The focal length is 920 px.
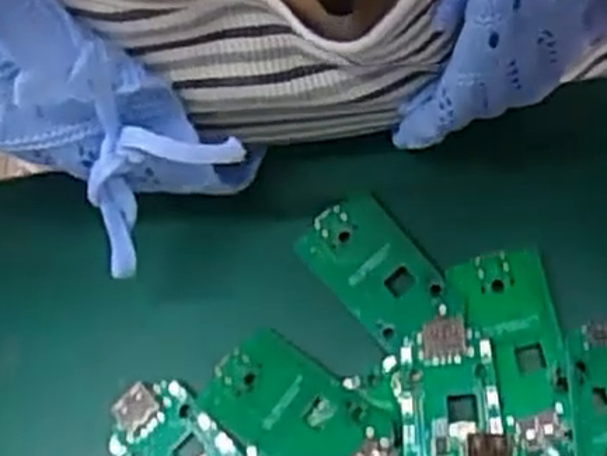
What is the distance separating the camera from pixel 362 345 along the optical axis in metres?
0.306

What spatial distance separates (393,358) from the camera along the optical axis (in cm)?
30.2

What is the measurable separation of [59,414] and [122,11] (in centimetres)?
14.1

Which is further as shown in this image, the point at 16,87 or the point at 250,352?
the point at 250,352

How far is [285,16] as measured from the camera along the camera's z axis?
0.256 meters

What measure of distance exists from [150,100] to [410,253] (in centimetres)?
9.9

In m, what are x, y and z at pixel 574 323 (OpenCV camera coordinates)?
(0.087, 0.031, 0.292)

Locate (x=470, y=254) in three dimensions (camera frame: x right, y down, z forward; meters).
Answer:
(0.056, 0.009, 0.310)

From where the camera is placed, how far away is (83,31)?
250mm

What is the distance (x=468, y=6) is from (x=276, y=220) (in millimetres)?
122

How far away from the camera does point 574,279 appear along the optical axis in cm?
30.1

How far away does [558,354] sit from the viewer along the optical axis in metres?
0.289

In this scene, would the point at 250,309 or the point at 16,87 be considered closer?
the point at 16,87

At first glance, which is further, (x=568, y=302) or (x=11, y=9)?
(x=568, y=302)

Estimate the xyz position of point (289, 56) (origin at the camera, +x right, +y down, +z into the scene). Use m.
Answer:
(-0.004, -0.052, 0.280)

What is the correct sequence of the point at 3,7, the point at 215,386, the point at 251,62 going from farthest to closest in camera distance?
the point at 215,386, the point at 251,62, the point at 3,7

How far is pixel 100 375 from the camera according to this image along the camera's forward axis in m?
0.321

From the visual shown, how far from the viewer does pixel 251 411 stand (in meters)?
0.301

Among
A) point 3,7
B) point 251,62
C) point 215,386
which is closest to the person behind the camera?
point 3,7

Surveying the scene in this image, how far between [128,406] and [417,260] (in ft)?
0.339

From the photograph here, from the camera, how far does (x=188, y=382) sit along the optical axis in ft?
1.020

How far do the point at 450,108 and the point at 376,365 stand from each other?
8.8 centimetres

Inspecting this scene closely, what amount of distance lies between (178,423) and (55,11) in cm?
13.5
